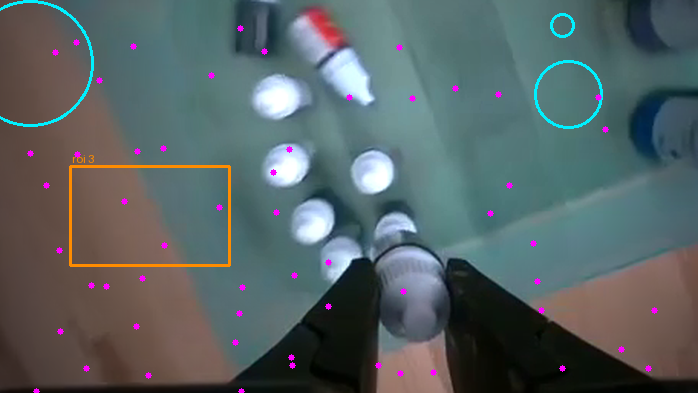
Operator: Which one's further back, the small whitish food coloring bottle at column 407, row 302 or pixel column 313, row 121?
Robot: Pixel column 313, row 121
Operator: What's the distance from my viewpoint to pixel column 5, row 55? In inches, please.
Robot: 10.0 in
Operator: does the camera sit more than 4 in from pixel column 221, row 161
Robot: Yes
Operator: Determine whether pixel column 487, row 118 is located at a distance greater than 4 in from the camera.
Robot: Yes
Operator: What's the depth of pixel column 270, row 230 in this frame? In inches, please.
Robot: 10.1 in
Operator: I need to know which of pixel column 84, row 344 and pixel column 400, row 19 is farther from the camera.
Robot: Pixel column 84, row 344
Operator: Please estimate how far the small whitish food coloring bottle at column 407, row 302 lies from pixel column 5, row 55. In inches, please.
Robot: 10.1 in
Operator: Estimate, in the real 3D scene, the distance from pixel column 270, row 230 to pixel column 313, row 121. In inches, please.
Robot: 2.4 in
